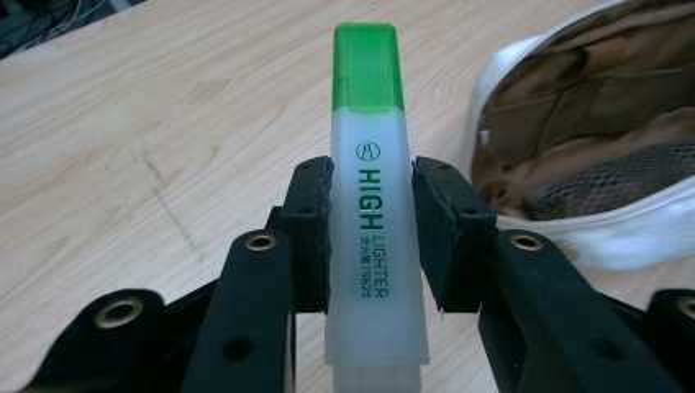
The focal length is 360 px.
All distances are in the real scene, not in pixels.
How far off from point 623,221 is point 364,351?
136 millimetres

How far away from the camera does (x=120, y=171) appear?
266mm

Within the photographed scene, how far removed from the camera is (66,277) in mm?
221

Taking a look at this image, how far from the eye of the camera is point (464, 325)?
0.198m

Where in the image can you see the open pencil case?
[592, 156]

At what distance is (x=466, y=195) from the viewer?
8.4 centimetres

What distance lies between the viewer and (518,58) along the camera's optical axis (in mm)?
167

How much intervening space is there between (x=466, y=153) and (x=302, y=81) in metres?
0.176

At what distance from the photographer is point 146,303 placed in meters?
0.062

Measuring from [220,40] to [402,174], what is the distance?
323mm

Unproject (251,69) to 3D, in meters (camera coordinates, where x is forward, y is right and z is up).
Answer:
(0.323, -0.087, 0.116)

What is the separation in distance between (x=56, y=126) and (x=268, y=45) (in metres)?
0.193

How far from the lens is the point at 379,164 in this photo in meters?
0.098

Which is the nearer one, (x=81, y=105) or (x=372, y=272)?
(x=372, y=272)

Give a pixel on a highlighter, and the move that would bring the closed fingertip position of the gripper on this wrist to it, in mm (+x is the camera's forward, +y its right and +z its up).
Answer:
[369, 203], offset (-15, 1, -6)

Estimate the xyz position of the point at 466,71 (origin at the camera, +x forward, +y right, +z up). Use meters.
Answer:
(0.311, 0.104, 0.110)

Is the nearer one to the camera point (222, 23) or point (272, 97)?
point (272, 97)

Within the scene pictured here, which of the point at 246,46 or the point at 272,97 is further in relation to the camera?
the point at 246,46

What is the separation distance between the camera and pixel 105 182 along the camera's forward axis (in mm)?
260
